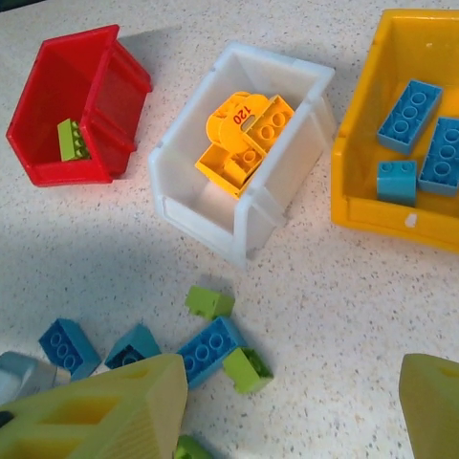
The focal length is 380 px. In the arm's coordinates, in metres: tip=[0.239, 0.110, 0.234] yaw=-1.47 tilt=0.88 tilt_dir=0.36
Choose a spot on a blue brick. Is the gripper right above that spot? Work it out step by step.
Blue brick: pixel (404, 124)
Going straight down, the gripper lands at: (379, 379)
Error right in the image ~ 0.046 m
Error up in the image ~ 0.209 m
Image right, in the arm's axes = (cos(yaw), sin(yaw)) = (cos(-1.47), sin(-1.47)) = (0.101, -0.995)
Image up, in the arm's axes = (-sin(yaw), cos(yaw)) = (0.995, 0.101)
Move = error right * image right + error up * image up = 0.046 * (0.101, -0.995) + 0.209 * (0.995, 0.101) = (0.213, -0.025) m
Goal = tip + move = (0.239, 0.110) + (0.213, -0.025) = (0.452, 0.085) m
Distance to move = sqrt(0.213**2 + (-0.025)**2) = 0.214 m
Lined up (within 0.02 m)? 0.214 >= 0.02, so no
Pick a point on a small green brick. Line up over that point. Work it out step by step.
Small green brick: pixel (250, 373)
Going straight down, the gripper lands at: (379, 379)
Error right in the image ~ -0.097 m
Error up in the image ~ 0.006 m
Image right, in the arm's axes = (cos(yaw), sin(yaw)) = (cos(-1.47), sin(-1.47)) = (0.101, -0.995)
Image up, in the arm's axes = (-sin(yaw), cos(yaw)) = (0.995, 0.101)
Move = error right * image right + error up * image up = -0.097 * (0.101, -0.995) + 0.006 * (0.995, 0.101) = (-0.004, 0.097) m
Goal = tip + move = (0.239, 0.110) + (-0.004, 0.097) = (0.235, 0.207) m
Distance to move = sqrt((-0.004)**2 + 0.097**2) = 0.097 m
Lined up already (within 0.02 m)? 0.097 >= 0.02, so no
